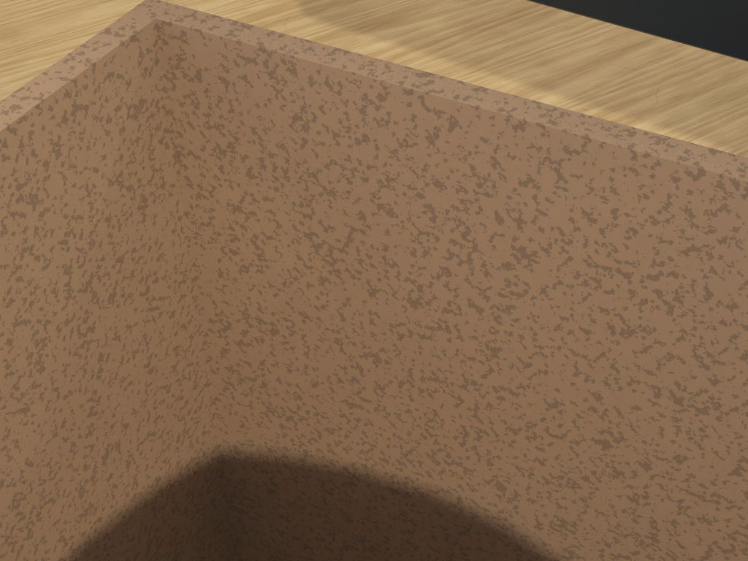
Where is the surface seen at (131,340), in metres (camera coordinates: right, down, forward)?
(-0.054, 0.013, 0.267)

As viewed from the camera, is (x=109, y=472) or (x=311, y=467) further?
(x=311, y=467)

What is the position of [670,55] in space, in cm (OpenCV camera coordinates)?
(16.1, -12.2, 65.1)

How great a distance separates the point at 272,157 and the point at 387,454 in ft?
0.27

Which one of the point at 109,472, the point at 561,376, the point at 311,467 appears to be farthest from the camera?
the point at 311,467

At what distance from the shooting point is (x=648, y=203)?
20.7 cm

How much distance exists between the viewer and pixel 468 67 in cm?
64.5

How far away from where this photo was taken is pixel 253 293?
27.6cm

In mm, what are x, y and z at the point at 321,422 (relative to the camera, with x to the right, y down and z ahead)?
(-13, 35, 293)

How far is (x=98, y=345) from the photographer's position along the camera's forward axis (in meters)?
0.26

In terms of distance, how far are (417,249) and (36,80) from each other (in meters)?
0.08

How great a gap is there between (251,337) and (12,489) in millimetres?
68

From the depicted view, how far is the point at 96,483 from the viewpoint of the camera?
10.75 inches

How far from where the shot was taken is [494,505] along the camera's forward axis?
27.9 centimetres

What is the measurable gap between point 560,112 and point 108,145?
3.54 inches

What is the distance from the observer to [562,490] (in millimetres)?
263

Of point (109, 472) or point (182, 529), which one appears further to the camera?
point (182, 529)

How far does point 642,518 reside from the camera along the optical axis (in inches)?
10.07

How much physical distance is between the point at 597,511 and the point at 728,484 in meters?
0.03

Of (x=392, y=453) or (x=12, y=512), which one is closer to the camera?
(x=12, y=512)

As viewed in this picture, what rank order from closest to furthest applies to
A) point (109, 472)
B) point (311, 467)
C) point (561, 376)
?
1. point (561, 376)
2. point (109, 472)
3. point (311, 467)

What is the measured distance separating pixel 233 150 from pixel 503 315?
0.07m

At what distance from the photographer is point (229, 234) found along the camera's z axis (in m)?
0.27
